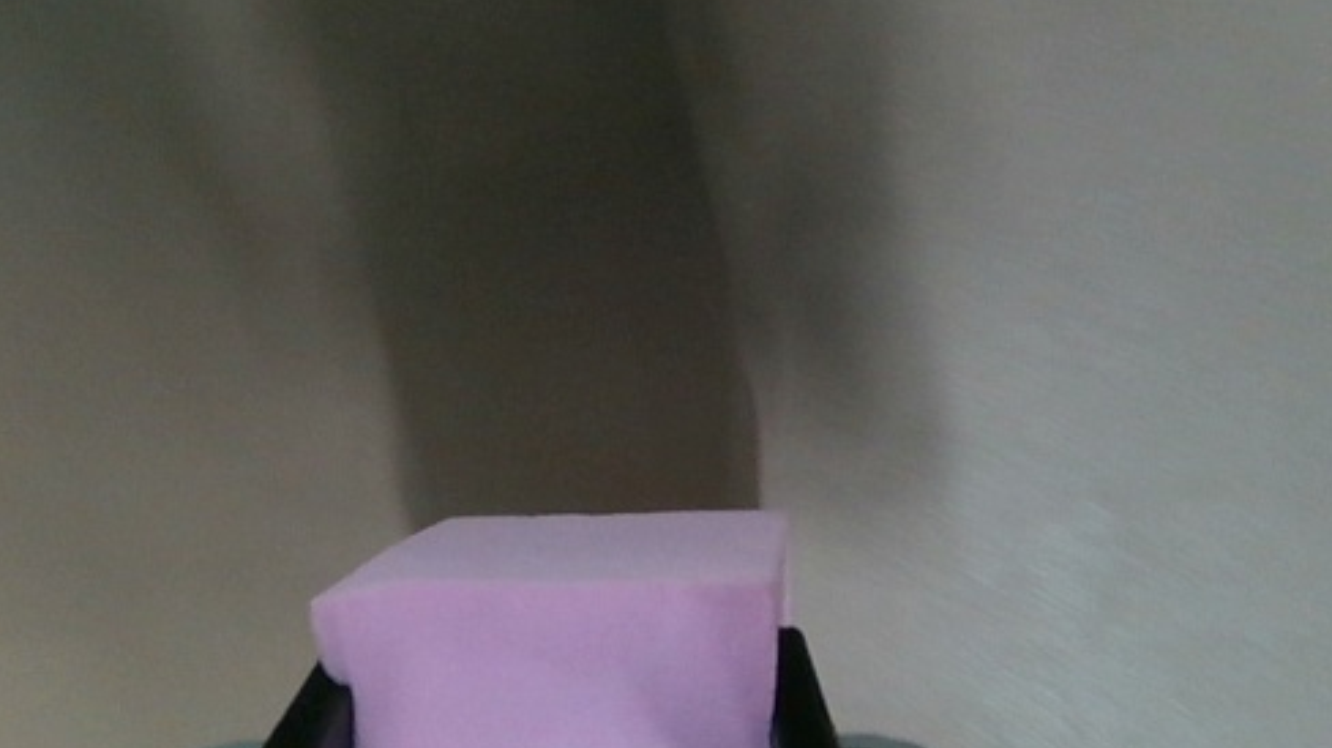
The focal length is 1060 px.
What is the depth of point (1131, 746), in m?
0.202
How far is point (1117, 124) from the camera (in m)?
0.198
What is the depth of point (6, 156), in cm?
24.2
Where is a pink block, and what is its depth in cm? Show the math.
Pixel: (558, 672)
Endpoints: (358, 726), (768, 726)
Apparent size = 768 − 358 = 410 px
Actual size ≈ 5.2 cm
Distance from the camera = focal length × actual size / apparent size = 1060 × 5.2 / 410 = 13.4 cm
